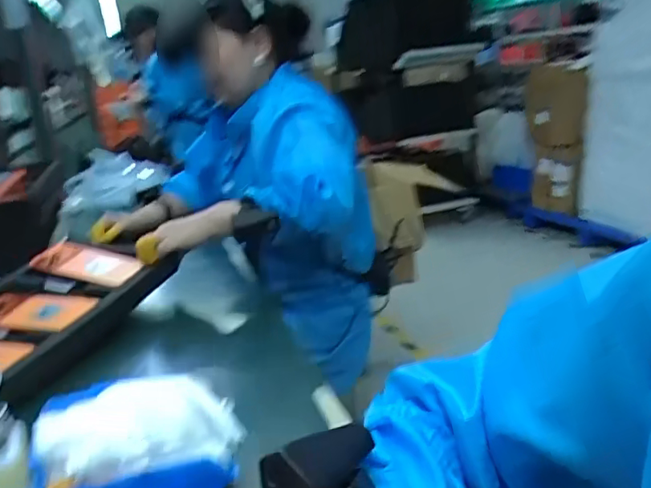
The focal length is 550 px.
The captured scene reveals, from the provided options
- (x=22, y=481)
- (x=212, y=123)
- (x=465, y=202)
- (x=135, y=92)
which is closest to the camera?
(x=22, y=481)

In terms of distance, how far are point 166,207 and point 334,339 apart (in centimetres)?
43.6

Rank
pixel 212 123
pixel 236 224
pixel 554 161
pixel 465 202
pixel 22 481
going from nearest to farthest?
pixel 22 481, pixel 236 224, pixel 212 123, pixel 554 161, pixel 465 202

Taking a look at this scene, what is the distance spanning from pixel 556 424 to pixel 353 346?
882 mm

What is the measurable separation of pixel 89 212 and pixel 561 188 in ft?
6.103

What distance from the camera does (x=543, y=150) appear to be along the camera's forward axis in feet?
7.308

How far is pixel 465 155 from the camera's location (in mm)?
2587

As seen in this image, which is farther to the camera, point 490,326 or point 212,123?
point 490,326

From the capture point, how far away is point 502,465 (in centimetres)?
32.0

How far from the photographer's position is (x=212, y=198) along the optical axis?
3.674 feet

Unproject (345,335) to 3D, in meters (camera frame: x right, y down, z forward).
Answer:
(0.040, 0.187, 1.130)

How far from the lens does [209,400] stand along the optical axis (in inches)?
17.45

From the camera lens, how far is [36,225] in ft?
2.933

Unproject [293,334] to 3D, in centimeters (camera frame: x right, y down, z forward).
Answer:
(-6.3, 17.5, 106.2)

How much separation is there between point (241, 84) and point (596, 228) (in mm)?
1940

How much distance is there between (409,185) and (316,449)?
137.0cm

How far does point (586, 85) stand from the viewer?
216.4cm

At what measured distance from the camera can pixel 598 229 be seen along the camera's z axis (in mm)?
2470

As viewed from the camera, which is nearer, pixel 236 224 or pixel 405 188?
pixel 236 224

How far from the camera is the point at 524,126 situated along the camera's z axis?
8.610 feet

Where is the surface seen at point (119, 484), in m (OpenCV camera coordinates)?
(-0.135, 0.157, 0.349)

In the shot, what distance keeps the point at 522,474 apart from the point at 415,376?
0.307 feet

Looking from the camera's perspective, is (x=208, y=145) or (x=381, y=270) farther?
(x=381, y=270)
